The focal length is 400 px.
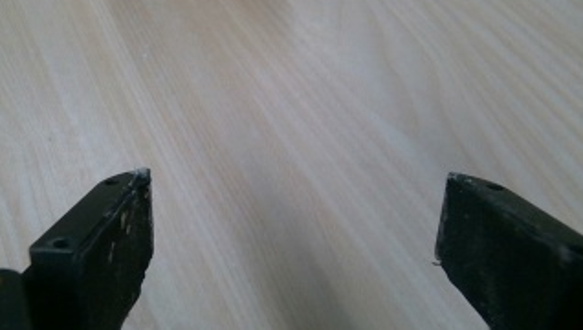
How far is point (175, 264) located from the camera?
16.4cm

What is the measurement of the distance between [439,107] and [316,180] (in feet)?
0.213

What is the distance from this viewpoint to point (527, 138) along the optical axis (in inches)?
7.12

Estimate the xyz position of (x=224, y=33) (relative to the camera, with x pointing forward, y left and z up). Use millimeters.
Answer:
(195, 33, 65)

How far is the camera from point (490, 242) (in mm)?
84

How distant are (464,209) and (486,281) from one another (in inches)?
0.60

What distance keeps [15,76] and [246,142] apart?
0.409ft

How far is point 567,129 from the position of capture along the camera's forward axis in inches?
7.17

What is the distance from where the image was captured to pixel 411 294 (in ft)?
0.534

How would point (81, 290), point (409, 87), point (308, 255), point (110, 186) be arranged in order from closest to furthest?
point (81, 290), point (110, 186), point (308, 255), point (409, 87)

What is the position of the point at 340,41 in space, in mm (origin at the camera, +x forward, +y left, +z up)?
(194, -23, 60)

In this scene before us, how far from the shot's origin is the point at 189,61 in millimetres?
191

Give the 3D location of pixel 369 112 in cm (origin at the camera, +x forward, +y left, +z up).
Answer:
(18.4, -3.5, 2.4)

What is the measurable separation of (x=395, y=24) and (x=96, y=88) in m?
0.149

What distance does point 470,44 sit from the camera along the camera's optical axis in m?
0.193

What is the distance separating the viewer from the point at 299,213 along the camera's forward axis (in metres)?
0.171

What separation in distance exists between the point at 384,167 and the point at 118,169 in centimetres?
11.9

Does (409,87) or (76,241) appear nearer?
(76,241)

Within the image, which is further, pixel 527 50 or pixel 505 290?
pixel 527 50

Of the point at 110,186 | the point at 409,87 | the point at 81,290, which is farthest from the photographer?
the point at 409,87

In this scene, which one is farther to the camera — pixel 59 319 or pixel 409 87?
pixel 409 87

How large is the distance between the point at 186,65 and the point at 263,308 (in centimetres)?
11.8

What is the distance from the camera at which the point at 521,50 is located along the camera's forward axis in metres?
0.193
